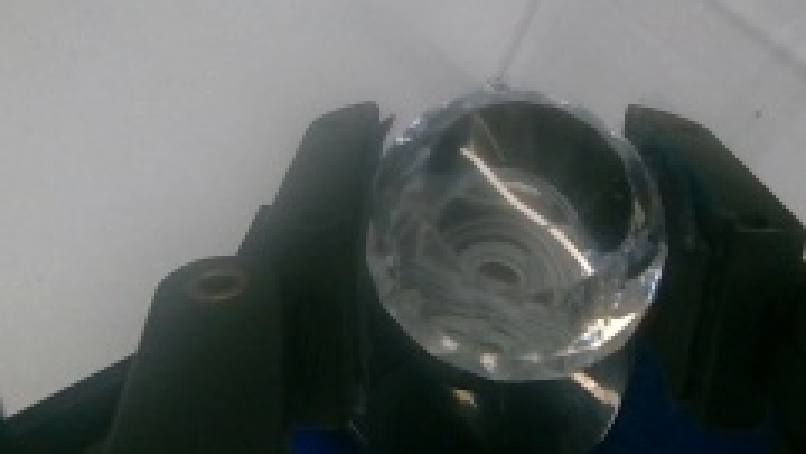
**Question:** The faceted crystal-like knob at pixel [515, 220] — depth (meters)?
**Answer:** approx. 0.087 meters

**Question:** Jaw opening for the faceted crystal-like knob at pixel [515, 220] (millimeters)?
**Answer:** approx. 35 millimeters

